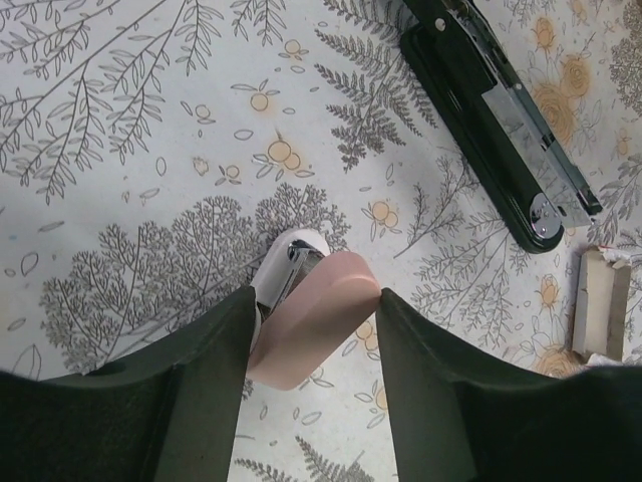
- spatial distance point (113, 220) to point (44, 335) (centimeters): 4.9
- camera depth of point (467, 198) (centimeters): 22.6
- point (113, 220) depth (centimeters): 15.3
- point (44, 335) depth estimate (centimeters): 14.2
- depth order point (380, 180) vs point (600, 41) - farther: point (600, 41)
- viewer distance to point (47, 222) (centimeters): 14.4
